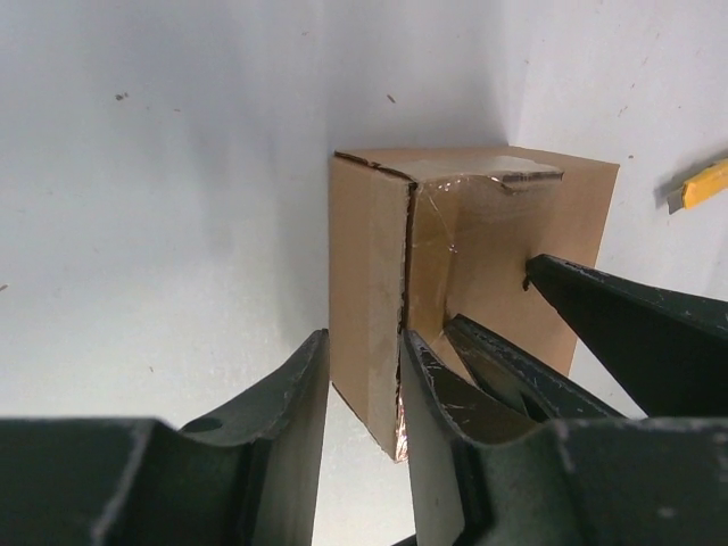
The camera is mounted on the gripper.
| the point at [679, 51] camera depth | 10.5 inches |
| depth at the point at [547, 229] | 6.9 inches |
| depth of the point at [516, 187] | 6.2 inches |
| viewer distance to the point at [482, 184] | 5.8 inches |
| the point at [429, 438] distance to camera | 3.3 inches |
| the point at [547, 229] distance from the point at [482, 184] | 1.7 inches |
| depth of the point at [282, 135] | 6.6 inches |
